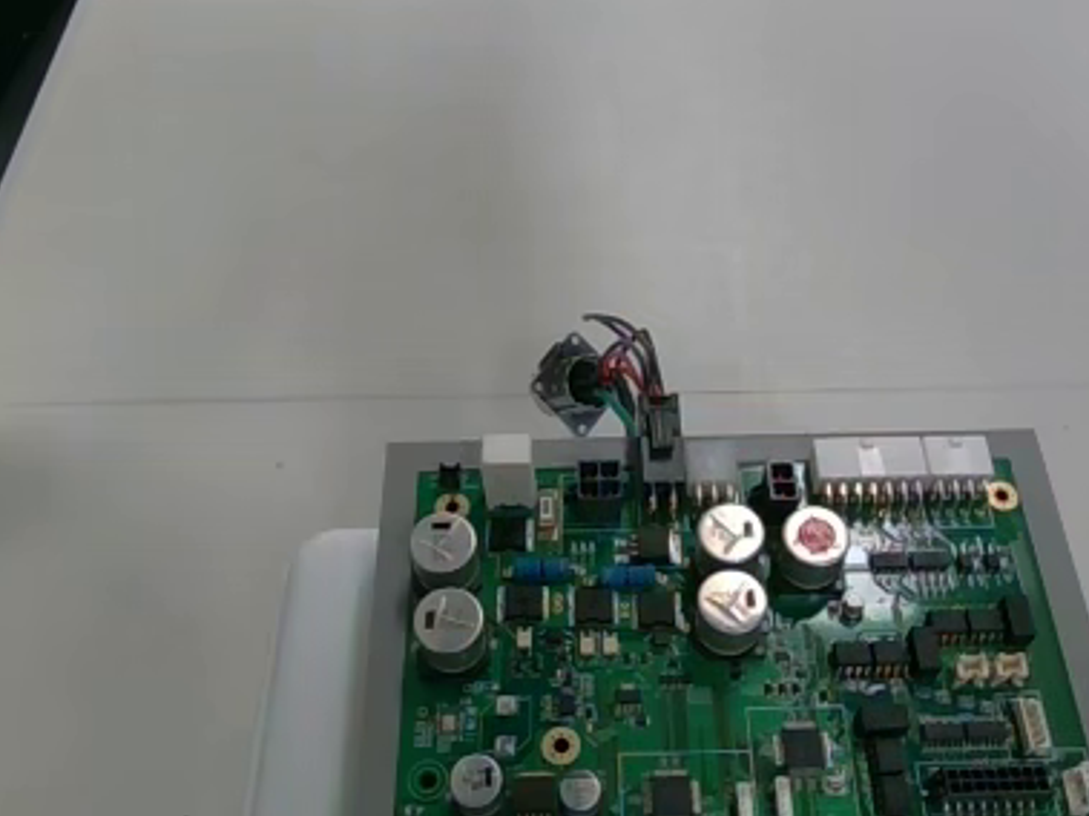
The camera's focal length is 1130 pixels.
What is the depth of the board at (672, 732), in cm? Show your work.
Physical size: about 17.1 cm
Edge pixels: (398, 738), (1082, 724)
Size in the image = sqrt((1082 - 398)^2 + (738 - 724)^2) = 684 px
Distance from the camera = focal length * physical size / size in the image = 1130 * 17.1 / 684 = 28.2 cm
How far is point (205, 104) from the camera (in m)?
0.65
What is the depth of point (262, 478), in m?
0.49
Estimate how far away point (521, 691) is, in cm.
29.0
